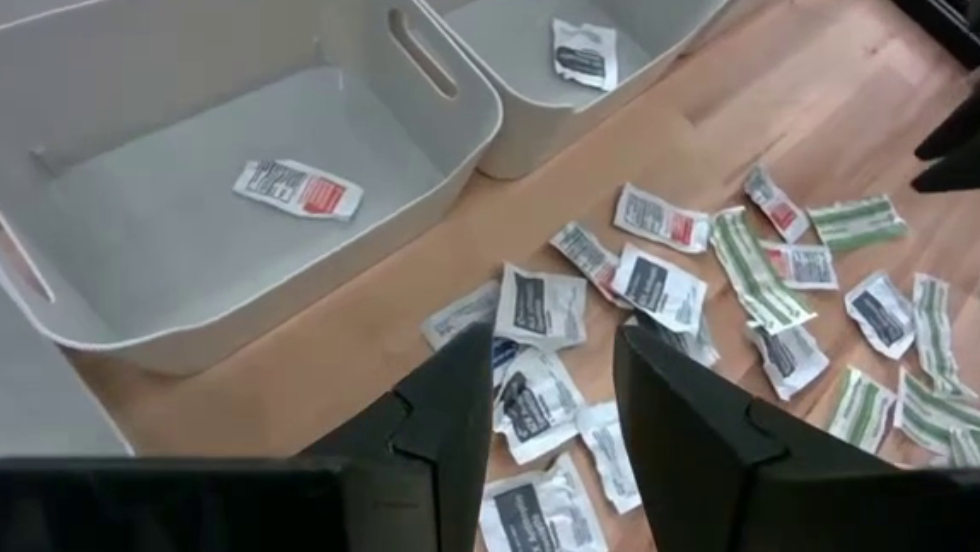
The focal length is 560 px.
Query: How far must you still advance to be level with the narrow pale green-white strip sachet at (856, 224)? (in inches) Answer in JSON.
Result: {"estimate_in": 11.4}
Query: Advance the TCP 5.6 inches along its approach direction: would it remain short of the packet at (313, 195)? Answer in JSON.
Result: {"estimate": true}
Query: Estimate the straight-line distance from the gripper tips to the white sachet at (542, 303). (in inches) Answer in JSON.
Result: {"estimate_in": 7.7}
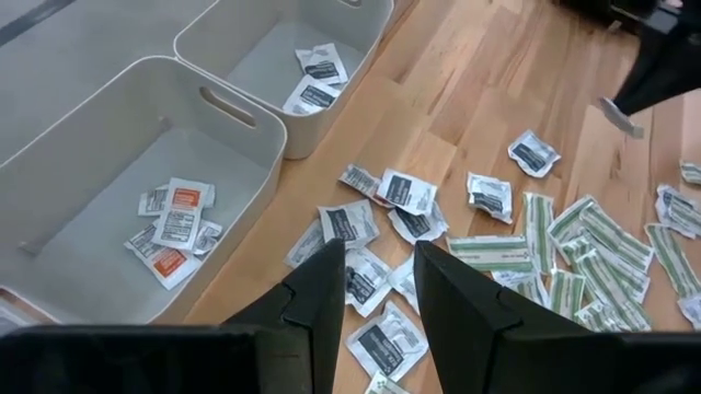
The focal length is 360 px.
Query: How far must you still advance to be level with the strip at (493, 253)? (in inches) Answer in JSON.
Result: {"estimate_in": 8.2}
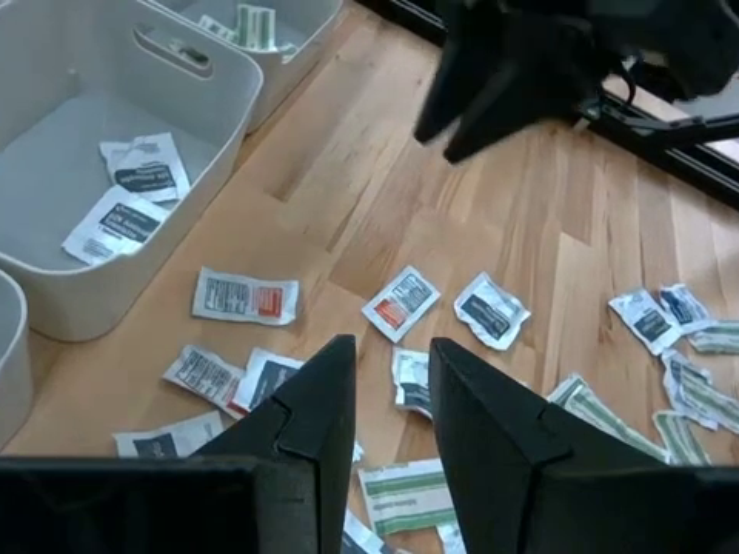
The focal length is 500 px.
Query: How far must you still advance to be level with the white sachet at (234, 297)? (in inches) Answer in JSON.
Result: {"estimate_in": 7.5}
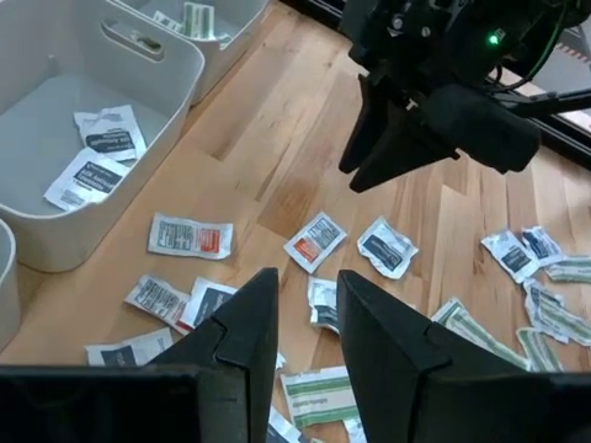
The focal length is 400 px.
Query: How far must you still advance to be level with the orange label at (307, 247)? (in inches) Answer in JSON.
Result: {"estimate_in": 8.7}
